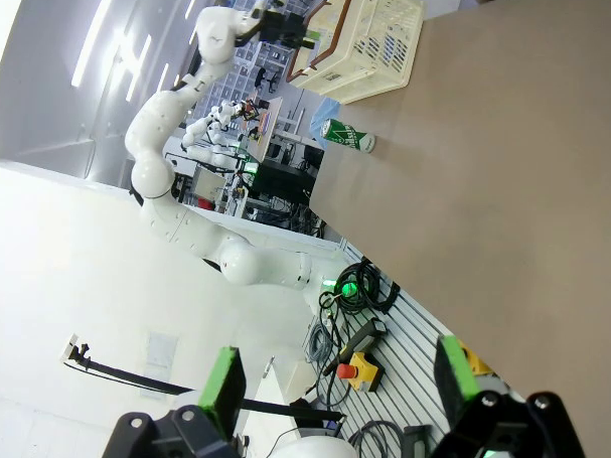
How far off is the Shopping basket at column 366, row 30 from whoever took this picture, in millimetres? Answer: 746mm
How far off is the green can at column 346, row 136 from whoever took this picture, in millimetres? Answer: 1005mm
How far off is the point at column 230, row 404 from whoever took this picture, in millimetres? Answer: 109mm
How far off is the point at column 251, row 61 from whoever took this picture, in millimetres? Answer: 4365mm
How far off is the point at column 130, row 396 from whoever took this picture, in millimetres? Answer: 1357mm
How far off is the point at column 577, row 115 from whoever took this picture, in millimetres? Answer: 373mm
